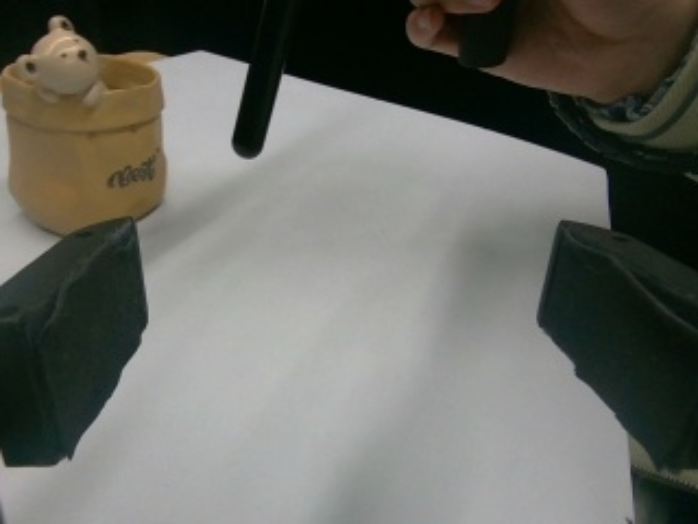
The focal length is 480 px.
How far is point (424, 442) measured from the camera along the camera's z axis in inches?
7.43

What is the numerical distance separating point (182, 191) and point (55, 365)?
0.267 m

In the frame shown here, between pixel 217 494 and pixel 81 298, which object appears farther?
pixel 217 494

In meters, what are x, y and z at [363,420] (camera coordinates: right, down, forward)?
(0.005, 0.064, 0.191)

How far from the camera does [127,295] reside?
87 millimetres

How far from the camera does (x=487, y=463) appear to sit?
0.611ft

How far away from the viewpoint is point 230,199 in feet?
1.034

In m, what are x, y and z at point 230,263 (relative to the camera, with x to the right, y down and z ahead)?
(-0.066, 0.001, 0.259)

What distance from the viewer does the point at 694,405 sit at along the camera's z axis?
0.070 metres

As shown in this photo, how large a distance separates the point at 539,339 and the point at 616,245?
0.597 ft

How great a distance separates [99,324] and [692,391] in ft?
0.299

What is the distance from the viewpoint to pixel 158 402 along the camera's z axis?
178mm

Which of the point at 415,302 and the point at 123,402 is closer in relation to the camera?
the point at 123,402

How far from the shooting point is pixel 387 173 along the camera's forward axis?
39.8 cm

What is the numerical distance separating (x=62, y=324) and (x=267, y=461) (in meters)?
0.119

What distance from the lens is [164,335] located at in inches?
8.14

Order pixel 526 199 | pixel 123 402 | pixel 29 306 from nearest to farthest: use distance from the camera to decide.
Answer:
1. pixel 29 306
2. pixel 123 402
3. pixel 526 199
